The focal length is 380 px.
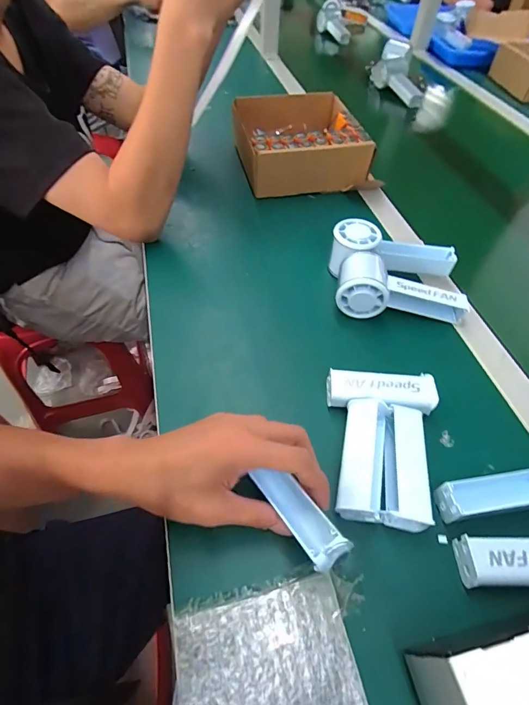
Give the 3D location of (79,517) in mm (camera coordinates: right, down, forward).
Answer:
(-260, 231, 536)

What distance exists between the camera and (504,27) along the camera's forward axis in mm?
1119

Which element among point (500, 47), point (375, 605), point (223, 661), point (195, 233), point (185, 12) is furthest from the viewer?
point (500, 47)

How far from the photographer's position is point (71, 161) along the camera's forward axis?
443 millimetres

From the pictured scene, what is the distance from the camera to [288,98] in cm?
66.3

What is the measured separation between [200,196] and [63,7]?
0.854 meters

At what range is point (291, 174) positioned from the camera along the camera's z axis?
1.888ft

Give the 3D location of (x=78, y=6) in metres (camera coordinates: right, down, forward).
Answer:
(-0.491, -0.914, 1.006)

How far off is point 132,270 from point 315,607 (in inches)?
27.25

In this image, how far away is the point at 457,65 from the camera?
1033 millimetres

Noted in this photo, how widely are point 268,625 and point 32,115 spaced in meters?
0.535

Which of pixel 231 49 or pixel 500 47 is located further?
pixel 500 47

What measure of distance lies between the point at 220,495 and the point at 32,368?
1.201 metres

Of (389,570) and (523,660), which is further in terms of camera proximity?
(389,570)

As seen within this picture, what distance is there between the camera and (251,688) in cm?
24.7

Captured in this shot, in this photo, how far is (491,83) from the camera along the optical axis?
101.9cm

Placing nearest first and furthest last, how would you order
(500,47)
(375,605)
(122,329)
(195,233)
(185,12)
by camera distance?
(375,605), (185,12), (195,233), (122,329), (500,47)

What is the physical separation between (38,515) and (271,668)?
1.365ft

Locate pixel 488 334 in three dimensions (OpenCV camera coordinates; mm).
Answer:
(254, -21, 433)

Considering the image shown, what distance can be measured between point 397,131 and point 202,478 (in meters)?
1.513

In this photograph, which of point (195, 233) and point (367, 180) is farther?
point (367, 180)

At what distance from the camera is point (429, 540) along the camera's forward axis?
0.311 metres

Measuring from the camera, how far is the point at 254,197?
614 mm
